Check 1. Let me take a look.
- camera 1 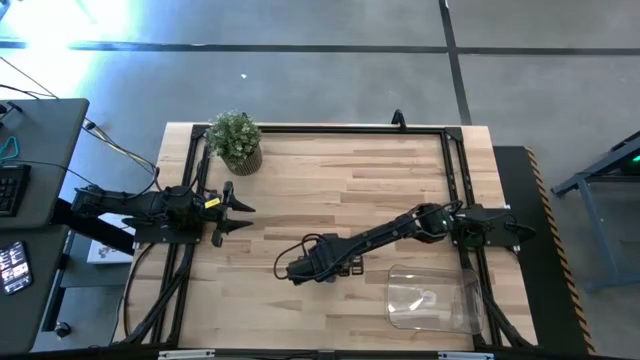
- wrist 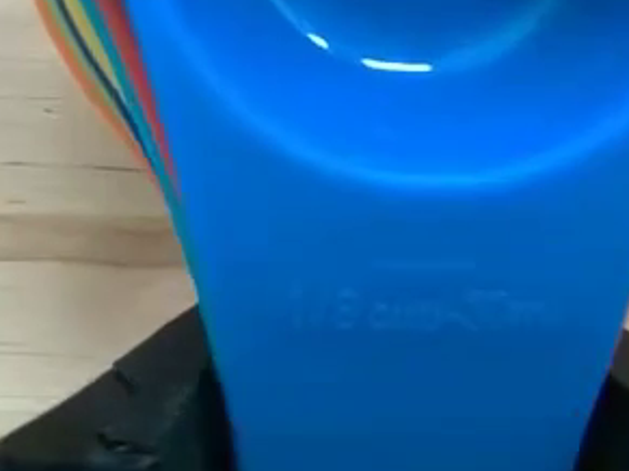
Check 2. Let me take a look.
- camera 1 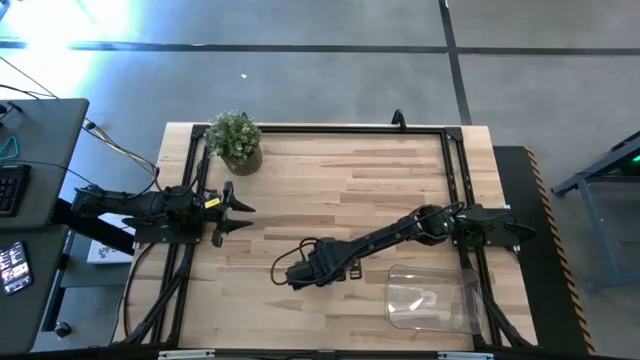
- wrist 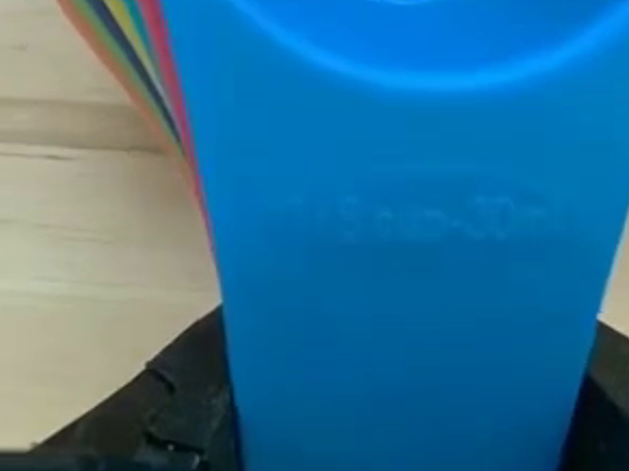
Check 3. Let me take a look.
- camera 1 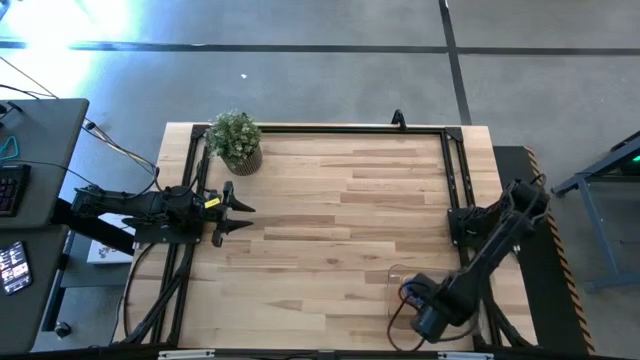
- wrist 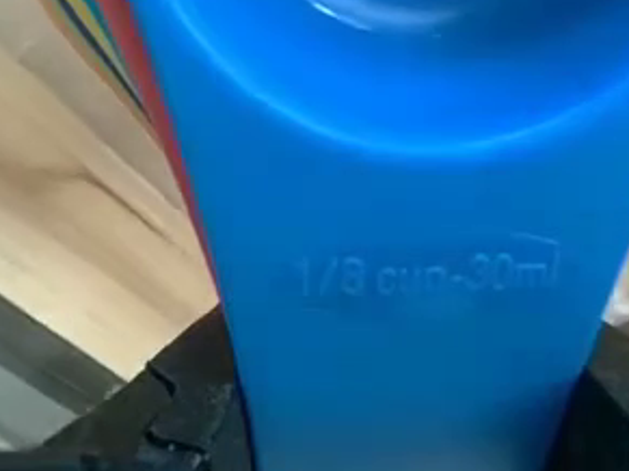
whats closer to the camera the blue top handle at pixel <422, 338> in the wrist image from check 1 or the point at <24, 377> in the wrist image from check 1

the blue top handle at pixel <422, 338> in the wrist image from check 1

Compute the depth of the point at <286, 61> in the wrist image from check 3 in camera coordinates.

6.0cm

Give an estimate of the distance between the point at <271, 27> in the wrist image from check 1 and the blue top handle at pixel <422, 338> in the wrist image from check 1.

3.3cm

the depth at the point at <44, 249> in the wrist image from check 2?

15.7cm

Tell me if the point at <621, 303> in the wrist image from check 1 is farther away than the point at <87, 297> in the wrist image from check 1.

no

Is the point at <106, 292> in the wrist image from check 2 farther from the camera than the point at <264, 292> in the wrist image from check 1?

yes

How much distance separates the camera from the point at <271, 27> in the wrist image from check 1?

6.3cm

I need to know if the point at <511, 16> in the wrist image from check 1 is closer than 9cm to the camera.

yes

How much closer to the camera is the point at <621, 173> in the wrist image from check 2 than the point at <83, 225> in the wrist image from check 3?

13.8cm

